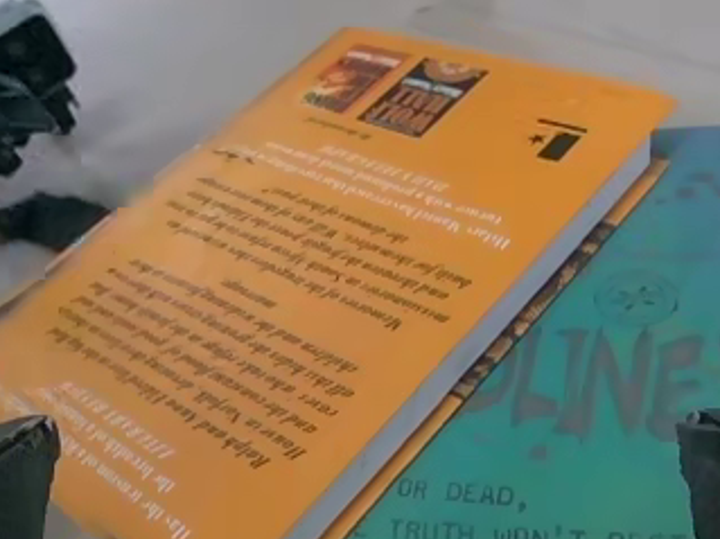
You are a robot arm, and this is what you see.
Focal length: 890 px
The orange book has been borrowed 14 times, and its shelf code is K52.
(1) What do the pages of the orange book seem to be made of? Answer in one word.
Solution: Paper
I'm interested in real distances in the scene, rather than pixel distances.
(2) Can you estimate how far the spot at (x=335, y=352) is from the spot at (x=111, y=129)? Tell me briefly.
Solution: Roughly 0.265 m.
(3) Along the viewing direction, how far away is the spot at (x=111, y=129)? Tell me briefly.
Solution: Somewhere near 0.475 m.
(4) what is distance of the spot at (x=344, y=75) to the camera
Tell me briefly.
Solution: Roughly 0.371 m from the viewpoint.
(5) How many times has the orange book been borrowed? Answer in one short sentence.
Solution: The orange book has been borrowed 14 times.
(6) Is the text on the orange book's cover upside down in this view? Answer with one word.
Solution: Yes
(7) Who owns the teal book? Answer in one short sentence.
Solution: The photo doesn't show who owns the teal book.
